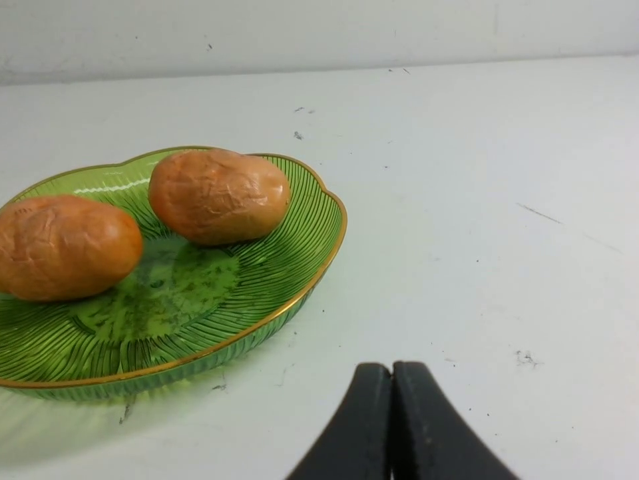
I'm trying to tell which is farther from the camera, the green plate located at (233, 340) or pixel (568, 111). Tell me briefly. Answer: Looks like pixel (568, 111).
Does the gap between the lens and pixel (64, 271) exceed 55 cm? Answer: no
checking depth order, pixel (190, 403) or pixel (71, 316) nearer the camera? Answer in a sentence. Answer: That's pixel (190, 403).
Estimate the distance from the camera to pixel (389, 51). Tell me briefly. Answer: Somewhere near 74.6 cm.
